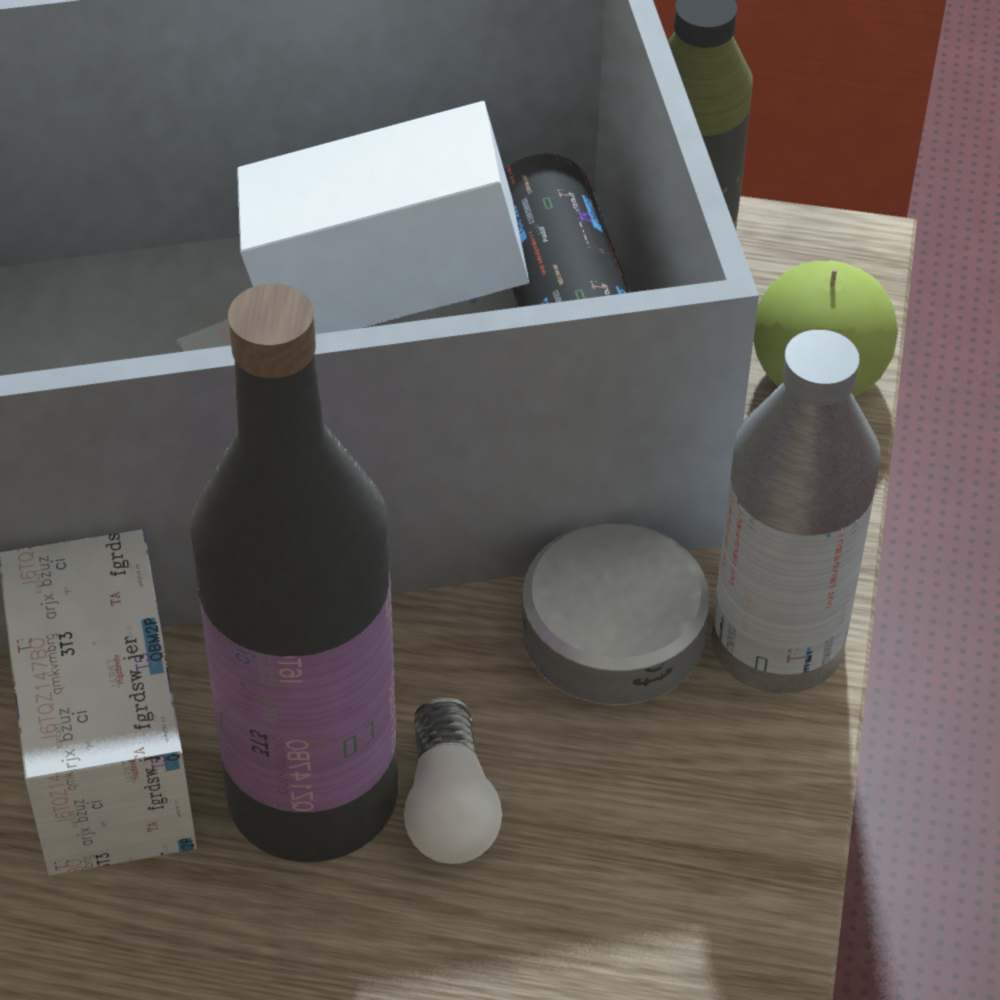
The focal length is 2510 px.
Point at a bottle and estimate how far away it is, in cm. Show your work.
Location: (295, 603)
Edges: (198, 585), (388, 560)
Size in the image = √((388 − 198)² + (585 − 560)²) = 192 px
Actual size ≈ 7.4 cm
Distance from the camera = focal length × actual size ÷ size in the image = 2510 × 7.4 ÷ 192 = 96.7 cm
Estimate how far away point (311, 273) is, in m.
1.149
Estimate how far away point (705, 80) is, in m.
1.240
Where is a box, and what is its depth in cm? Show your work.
Location: (95, 703)
Edges: (66, 541), (119, 862)
Size in the image = √((119 − 66)² + (862 − 541)²) = 325 px
Actual size ≈ 14.2 cm
Distance from the camera = focal length × actual size ÷ size in the image = 2510 × 14.2 ÷ 325 = 109.7 cm
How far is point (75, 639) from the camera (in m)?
1.071
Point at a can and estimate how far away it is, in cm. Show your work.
Location: (614, 613)
Edges: (522, 614), (707, 614)
Size in the image = 707 − 522 = 185 px
Actual size ≈ 8.4 cm
Distance from the camera = focal length × actual size ÷ size in the image = 2510 × 8.4 ÷ 185 = 114.0 cm
